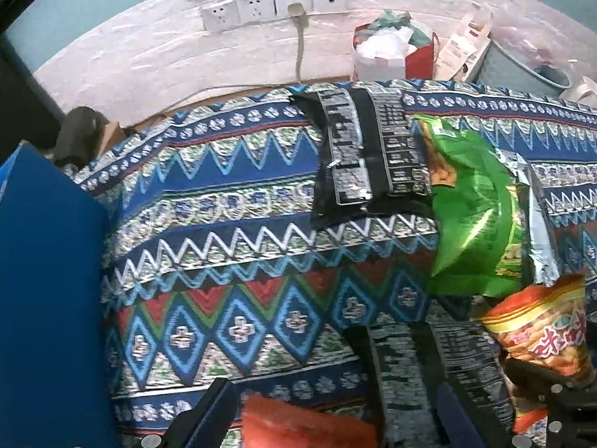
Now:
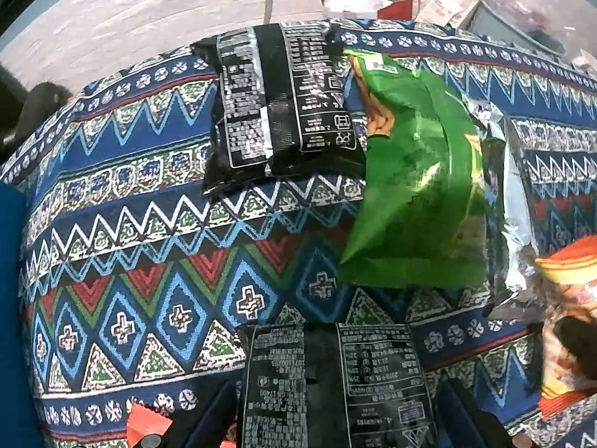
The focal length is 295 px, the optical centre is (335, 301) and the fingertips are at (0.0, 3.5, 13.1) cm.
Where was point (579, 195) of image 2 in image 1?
[586, 221]
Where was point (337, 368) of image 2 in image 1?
[435, 349]
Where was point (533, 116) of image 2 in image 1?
[547, 159]
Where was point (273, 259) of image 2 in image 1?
[370, 277]
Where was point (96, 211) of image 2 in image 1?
[209, 229]
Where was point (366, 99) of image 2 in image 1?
[432, 156]
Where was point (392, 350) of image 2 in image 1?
[469, 336]
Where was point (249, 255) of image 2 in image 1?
[352, 273]
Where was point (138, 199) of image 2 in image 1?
[251, 223]
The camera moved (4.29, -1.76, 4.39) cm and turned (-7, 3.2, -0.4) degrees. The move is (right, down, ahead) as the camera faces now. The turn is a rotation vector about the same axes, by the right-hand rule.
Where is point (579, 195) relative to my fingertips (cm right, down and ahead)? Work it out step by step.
In image 1: (586, 221)
Lens distortion: too large to triangulate
Estimated depth ≈ 17.3 cm
Right of the camera ≈ 20.6 cm
Down from the camera ≈ -9.0 cm
Offset = (right, down, depth) - fingertips = (20.6, -9.0, 17.3) - (0.0, 3.5, 13.1) = (20.6, -12.5, 4.2) cm
Is that point where the fingertips would close? no
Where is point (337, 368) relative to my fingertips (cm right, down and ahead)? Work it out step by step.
In image 1: (435, 349)
Lens distortion: too large to triangulate
Estimated depth ≈ 10.6 cm
Right of the camera = (x - centre x) × depth / focal length = (337 - 335) × 10.6 / 295 = 0.1 cm
Down from the camera = (y - centre y) × depth / focal length = (368 - 301) × 10.6 / 295 = 2.4 cm
Offset = (right, down, depth) - fingertips = (0.1, 2.4, 10.6) - (0.0, 3.5, 13.1) = (0.1, -1.1, -2.5) cm
Is that point where the fingertips would close? maybe
